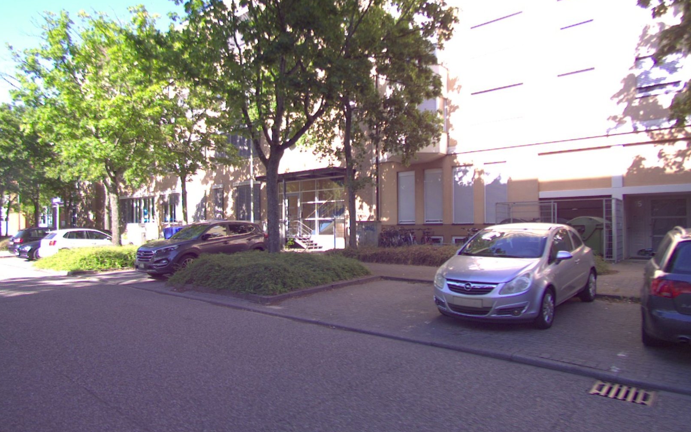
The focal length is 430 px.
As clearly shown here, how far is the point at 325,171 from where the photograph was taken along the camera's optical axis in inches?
838

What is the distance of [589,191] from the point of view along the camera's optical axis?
51.6ft

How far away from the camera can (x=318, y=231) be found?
78.6 feet

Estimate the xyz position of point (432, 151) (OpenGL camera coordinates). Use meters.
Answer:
(3.63, 2.63, -18.31)

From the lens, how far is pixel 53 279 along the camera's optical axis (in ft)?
43.5

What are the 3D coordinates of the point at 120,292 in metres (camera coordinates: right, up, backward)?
(-5.64, -1.86, -10.39)

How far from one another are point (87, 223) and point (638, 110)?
150 ft

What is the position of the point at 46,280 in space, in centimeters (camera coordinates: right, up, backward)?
(-953, -199, -1307)

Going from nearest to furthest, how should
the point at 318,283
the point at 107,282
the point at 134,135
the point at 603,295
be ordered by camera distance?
the point at 603,295, the point at 318,283, the point at 107,282, the point at 134,135

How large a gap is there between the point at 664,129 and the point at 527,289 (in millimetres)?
11956

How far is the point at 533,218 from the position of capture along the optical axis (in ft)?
50.7

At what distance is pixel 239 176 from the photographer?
1098 inches

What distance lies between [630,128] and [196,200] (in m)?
26.0

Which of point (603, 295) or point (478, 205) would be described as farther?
point (478, 205)

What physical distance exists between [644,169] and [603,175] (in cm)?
113

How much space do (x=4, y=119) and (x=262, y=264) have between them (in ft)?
97.1

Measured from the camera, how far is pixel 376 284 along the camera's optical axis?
10782 mm

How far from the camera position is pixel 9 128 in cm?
2967

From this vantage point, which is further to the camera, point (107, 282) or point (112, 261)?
point (112, 261)

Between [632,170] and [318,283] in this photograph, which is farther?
[632,170]

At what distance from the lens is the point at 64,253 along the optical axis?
15.9 meters

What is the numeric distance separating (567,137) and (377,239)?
26.7ft

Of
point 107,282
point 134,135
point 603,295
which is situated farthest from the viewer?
point 134,135
